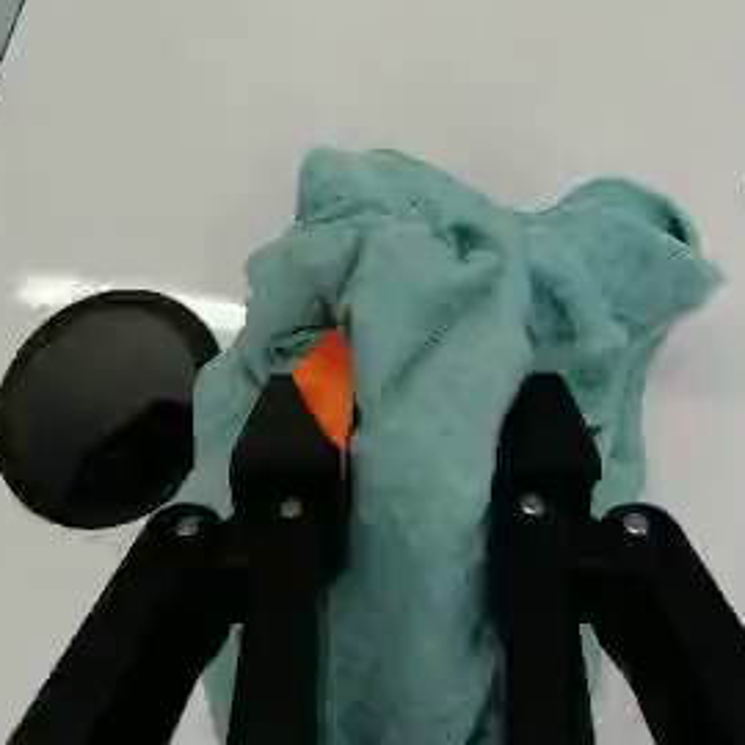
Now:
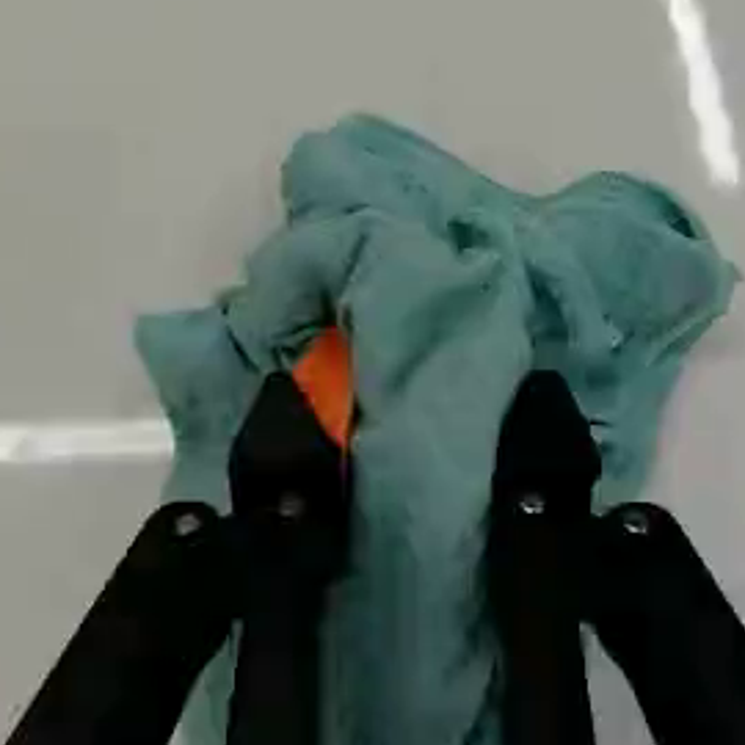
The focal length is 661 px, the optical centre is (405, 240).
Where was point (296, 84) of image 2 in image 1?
out of view
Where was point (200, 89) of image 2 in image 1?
out of view
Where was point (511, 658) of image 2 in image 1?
on the gripper
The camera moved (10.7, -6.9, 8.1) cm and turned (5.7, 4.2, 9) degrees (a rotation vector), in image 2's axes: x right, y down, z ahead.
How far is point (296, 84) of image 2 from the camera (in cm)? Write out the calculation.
Same point in image 1: out of view, so can't triangulate
Depth ≈ 26.9 cm
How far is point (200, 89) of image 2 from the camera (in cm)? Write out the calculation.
Same point in image 1: out of view, so can't triangulate
Depth ≈ 26.9 cm
